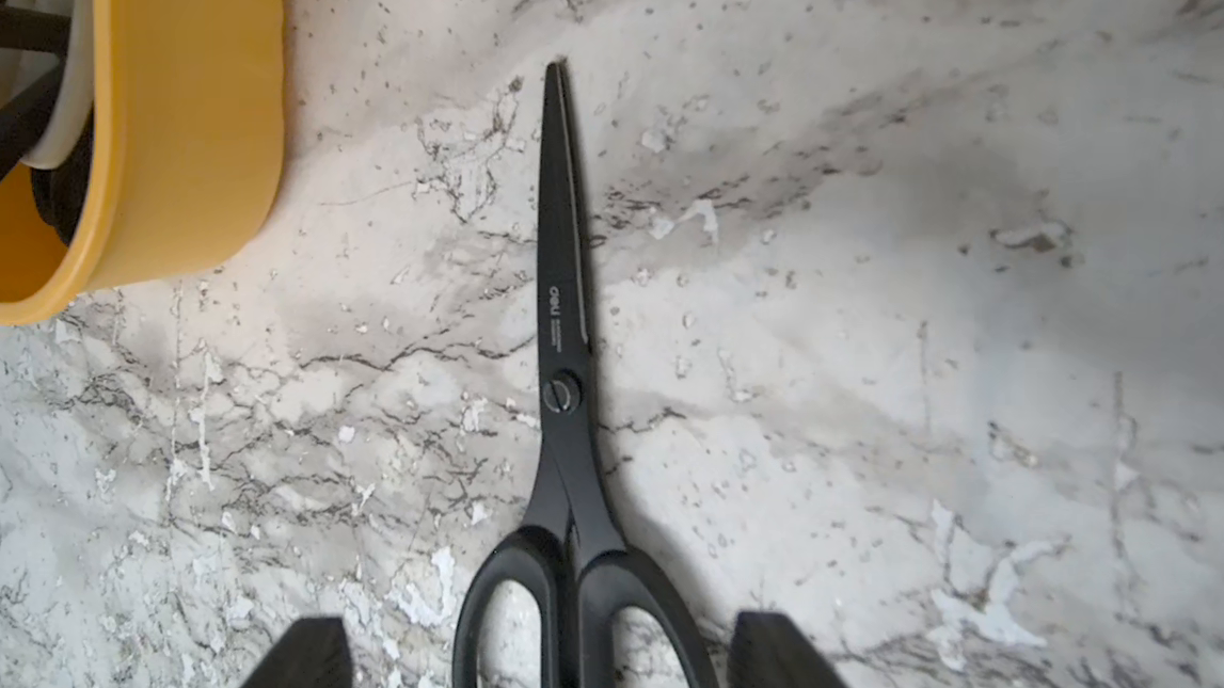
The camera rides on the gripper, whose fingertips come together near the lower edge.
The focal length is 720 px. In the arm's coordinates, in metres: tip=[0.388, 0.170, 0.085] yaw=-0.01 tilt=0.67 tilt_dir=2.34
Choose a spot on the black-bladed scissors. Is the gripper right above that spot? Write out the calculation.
Black-bladed scissors: pixel (601, 577)
Where the gripper would land: (689, 490)
Offset right in the image ≈ -0.018 m
Offset up in the image ≈ -0.020 m
Image right, in the arm's axes = (cos(yaw), sin(yaw)) = (cos(-0.01), sin(-0.01)) = (1.000, -0.010)
Image up, in the arm's axes = (-sin(yaw), cos(yaw)) = (0.010, 1.000)
Move = offset right × image right + offset up × image up = -0.018 × (1.000, -0.010) + (-0.020) × (0.010, 1.000) = (-0.018, -0.020) m
New position = tip + move = (0.388, 0.170) + (-0.018, -0.020) = (0.370, 0.150) m
Length of the move = √((-0.018)² + (-0.020)²) = 0.027 m
Lined up (within 0.02 m)? 0.027 ≥ 0.02, so no
